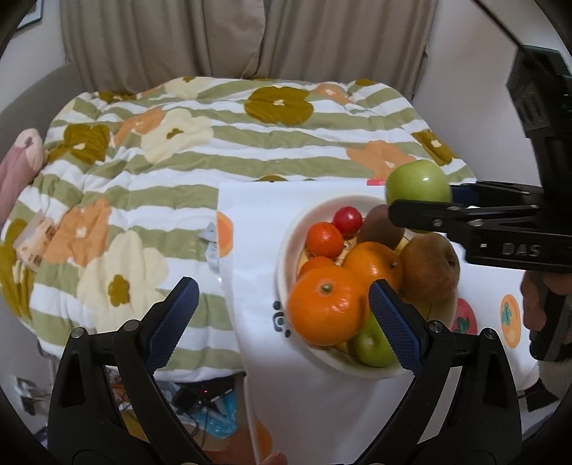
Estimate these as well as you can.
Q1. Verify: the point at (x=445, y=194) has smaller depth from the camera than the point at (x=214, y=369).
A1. Yes

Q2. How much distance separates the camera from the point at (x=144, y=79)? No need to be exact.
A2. 872 millimeters

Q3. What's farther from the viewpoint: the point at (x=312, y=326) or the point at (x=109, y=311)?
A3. The point at (x=109, y=311)

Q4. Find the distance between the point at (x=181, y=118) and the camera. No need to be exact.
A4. 667 millimeters

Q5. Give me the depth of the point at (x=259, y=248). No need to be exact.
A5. 228 millimeters

